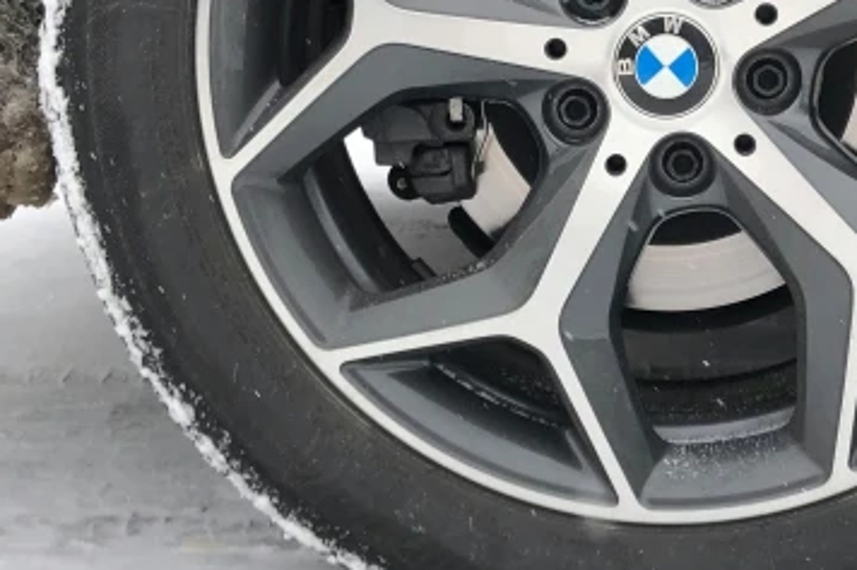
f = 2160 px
Operator: I'm wondering whether the wheel center cap at pixel (665, 66) is less wide than 0.86 in. Format: JSON
Robot: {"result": false}
Operator: If you measured straight from the silver wheel rim at pixel (740, 140) to the wheel center cap at pixel (665, 66) with a ruler, what would you get in inches? Format: JSON
Robot: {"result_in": 2.2}
Operator: What depth does the camera see the silver wheel rim at pixel (740, 140) at in inches? Format: JSON
Robot: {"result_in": 45.4}
